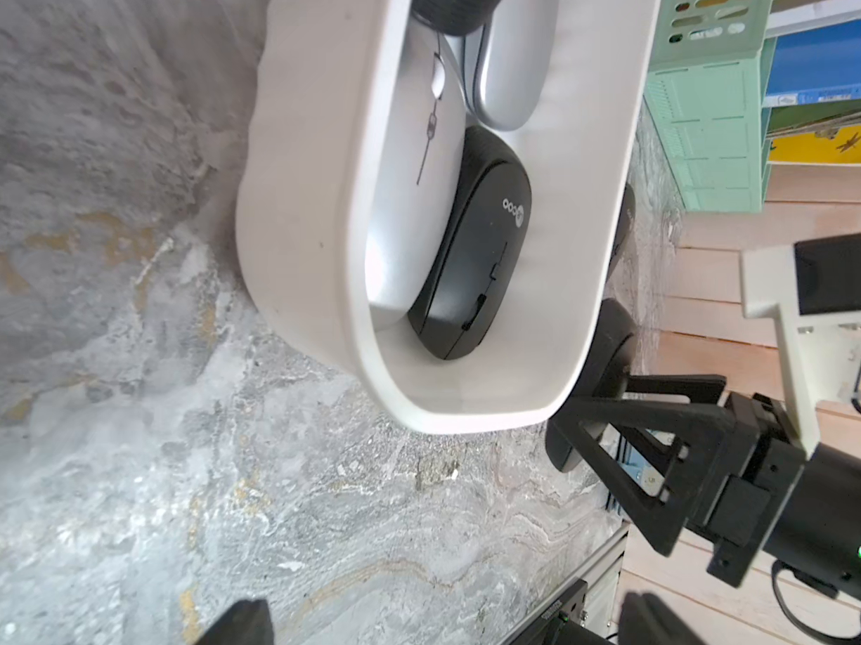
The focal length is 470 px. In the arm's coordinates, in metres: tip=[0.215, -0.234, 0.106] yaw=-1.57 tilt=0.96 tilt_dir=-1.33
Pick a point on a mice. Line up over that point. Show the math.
Mice: at (422, 149)
Going straight down, the gripper lands at: (204, 469)
Error right in the image: about 0.070 m
Error up in the image: about 0.091 m
Image right, in the arm's axes = (cos(yaw), sin(yaw)) = (cos(-1.57), sin(-1.57)) = (0.001, -1.000)
Image up, in the arm's axes = (-sin(yaw), cos(yaw)) = (1.000, 0.001)
Move = error right * image right + error up * image up = 0.070 * (0.001, -1.000) + 0.091 * (1.000, 0.001) = (0.091, -0.070) m
Target = tip + move = (0.215, -0.234) + (0.091, -0.070) = (0.306, -0.304) m
Length of the move = sqrt(0.091^2 + (-0.070)^2) = 0.115 m
Lined up to begin with (within 0.02 m)? 0.115 >= 0.02, so no
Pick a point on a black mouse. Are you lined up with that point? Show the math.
Black mouse: at (464, 289)
Going straight down, the gripper lands at: (204, 469)
Error right in the image: about 0.100 m
Error up in the image: about 0.042 m
Image right, in the arm's axes = (cos(yaw), sin(yaw)) = (cos(-1.57), sin(-1.57)) = (0.001, -1.000)
Image up, in the arm's axes = (-sin(yaw), cos(yaw)) = (1.000, 0.001)
Move = error right * image right + error up * image up = 0.100 * (0.001, -1.000) + 0.042 * (1.000, 0.001) = (0.042, -0.100) m
Target = tip + move = (0.215, -0.234) + (0.042, -0.100) = (0.257, -0.334) m
Length of the move = sqrt(0.042^2 + (-0.100)^2) = 0.108 m
Lined up (within 0.02 m)? 0.108 >= 0.02, so no
